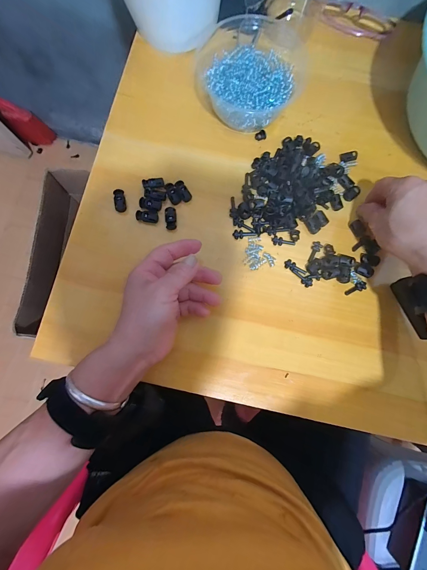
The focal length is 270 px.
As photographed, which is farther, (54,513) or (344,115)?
(344,115)

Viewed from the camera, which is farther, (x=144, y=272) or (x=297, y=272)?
(x=297, y=272)

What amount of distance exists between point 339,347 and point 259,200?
0.21 m

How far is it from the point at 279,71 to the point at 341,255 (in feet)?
0.84

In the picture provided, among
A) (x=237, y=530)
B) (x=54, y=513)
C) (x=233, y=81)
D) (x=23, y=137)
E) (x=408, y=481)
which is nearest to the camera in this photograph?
(x=237, y=530)

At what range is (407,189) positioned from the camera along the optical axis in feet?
0.88

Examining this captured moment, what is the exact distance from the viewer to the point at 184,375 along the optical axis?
0.30 metres

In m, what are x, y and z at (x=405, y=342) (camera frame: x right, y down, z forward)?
(0.232, 0.069, 0.320)

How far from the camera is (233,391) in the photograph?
307 millimetres

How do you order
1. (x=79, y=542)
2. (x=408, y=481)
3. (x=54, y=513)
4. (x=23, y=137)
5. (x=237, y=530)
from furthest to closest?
(x=23, y=137)
(x=408, y=481)
(x=54, y=513)
(x=237, y=530)
(x=79, y=542)

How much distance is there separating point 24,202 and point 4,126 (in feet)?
0.82

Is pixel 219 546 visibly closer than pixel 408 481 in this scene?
Yes

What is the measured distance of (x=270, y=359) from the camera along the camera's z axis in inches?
12.30

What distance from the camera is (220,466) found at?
305mm

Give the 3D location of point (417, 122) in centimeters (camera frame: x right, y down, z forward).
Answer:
(27.3, -21.8, 35.7)

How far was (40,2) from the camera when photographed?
1.821ft

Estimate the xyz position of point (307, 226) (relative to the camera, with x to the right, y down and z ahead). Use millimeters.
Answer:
(121, -75, 342)

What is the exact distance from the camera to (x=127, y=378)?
23.2 centimetres

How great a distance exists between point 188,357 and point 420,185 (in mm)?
299

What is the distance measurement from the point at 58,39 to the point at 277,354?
0.85 meters

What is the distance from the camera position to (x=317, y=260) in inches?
13.11

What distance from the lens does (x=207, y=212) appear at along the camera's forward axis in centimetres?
34.5

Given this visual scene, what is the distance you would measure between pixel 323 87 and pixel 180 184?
0.846 feet
